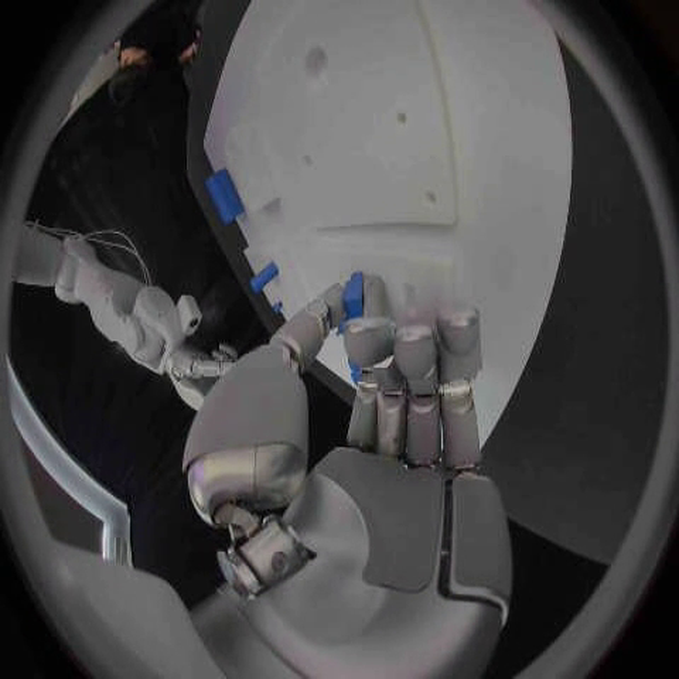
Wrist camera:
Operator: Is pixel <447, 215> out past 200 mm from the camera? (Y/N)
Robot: N.
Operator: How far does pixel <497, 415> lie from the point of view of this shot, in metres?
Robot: 0.124
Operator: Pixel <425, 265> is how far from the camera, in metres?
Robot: 0.100
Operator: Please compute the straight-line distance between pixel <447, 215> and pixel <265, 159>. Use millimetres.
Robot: 162
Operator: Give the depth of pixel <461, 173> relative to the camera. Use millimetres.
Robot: 66
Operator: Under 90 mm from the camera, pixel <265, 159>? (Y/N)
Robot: N.
